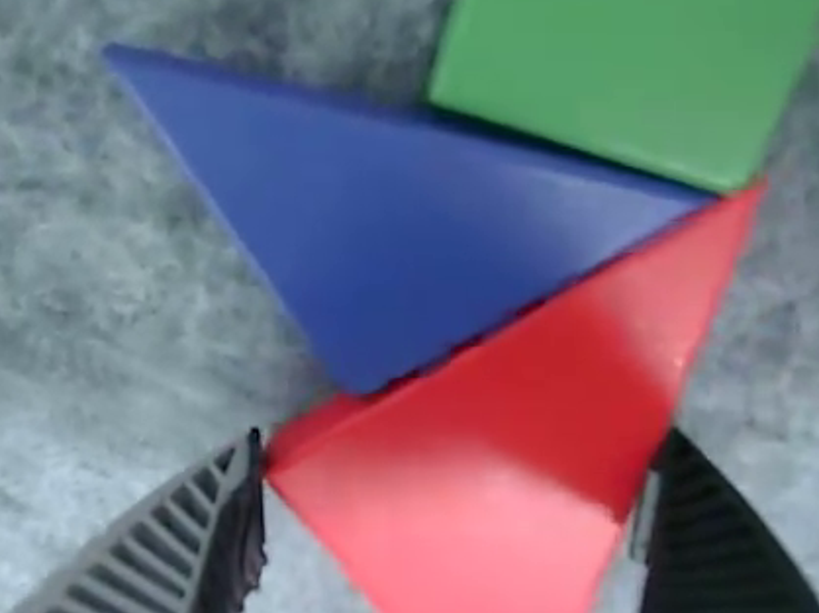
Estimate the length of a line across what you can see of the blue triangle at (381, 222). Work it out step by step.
Physical size ≈ 3.4 cm
Opposite edges: (335, 381), (414, 110)
Apparent size = √((414 − 335)² + (381 − 110)²) = 282 px
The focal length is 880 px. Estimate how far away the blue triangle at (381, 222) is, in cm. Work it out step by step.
Depth = focal length × physical size ÷ apparent size = 880 × 3.4 ÷ 282 = 10.6 cm
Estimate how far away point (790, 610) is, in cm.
8.8
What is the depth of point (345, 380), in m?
0.110
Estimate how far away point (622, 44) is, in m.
0.091
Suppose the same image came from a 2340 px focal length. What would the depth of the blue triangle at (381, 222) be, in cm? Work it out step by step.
Depth = focal length × physical size ÷ apparent size = 2340 × 3.4 ÷ 282 = 28.2 cm
